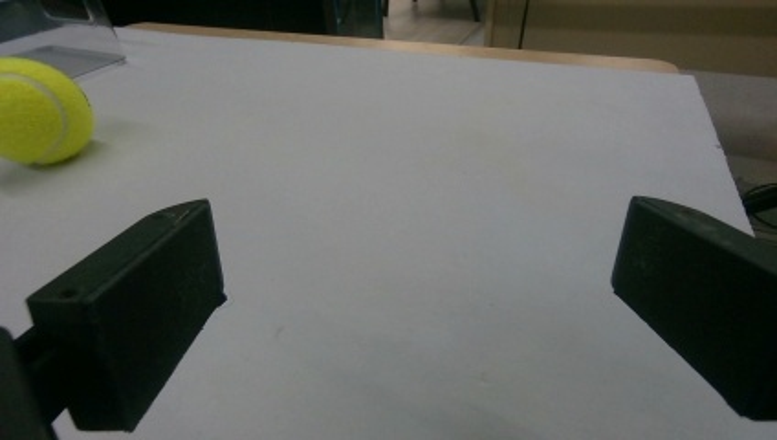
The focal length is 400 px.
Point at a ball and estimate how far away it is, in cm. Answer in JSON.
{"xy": [43, 110], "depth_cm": 24.0}
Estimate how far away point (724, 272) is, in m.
0.065
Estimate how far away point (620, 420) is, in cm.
12.2
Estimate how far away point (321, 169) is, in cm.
24.4
